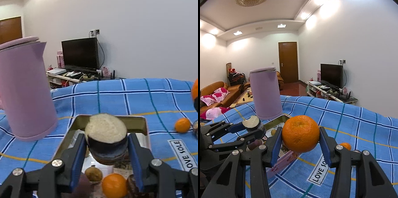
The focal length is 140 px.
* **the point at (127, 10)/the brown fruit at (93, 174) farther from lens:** the point at (127, 10)
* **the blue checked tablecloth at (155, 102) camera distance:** 37.6 centimeters
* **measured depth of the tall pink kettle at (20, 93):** 24.7 centimeters
